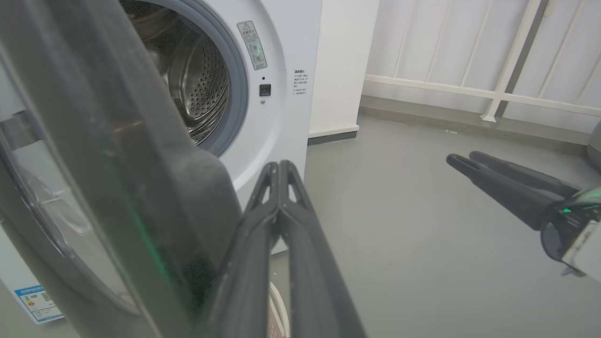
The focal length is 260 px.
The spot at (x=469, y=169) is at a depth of 288 mm.
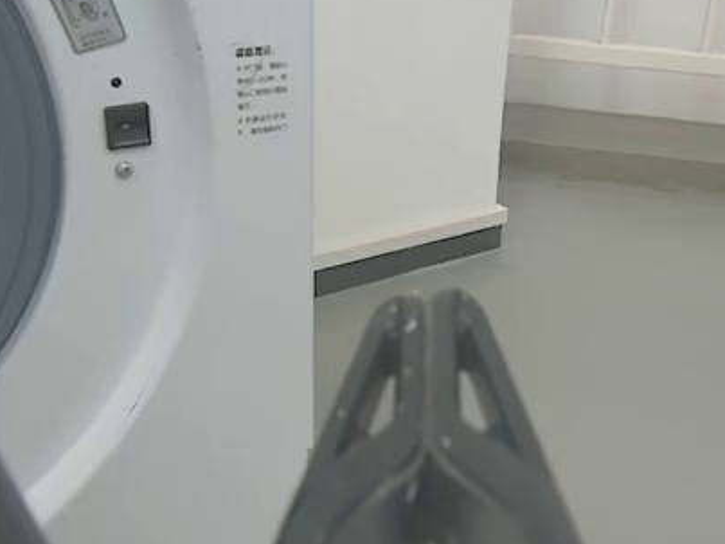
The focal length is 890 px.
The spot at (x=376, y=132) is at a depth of 1242 mm.
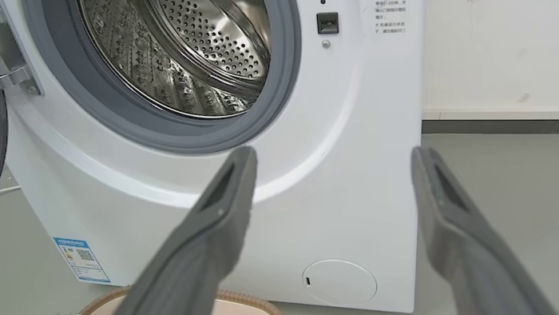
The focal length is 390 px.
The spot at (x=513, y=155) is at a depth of 930 mm.
